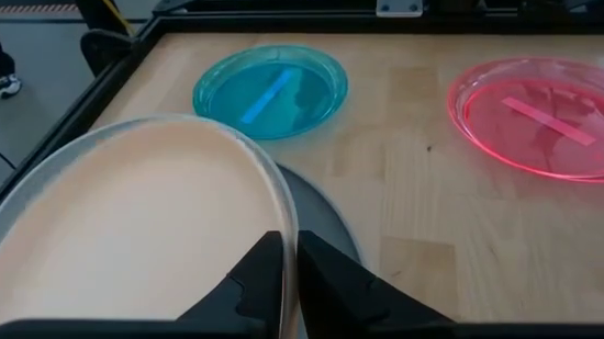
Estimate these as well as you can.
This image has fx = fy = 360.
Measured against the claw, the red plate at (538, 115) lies right.
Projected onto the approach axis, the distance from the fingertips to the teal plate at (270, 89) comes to 29.0 centimetres.
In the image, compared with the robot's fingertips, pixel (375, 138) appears higher.
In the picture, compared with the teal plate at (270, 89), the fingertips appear lower.
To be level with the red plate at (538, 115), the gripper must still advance 21.0 centimetres.
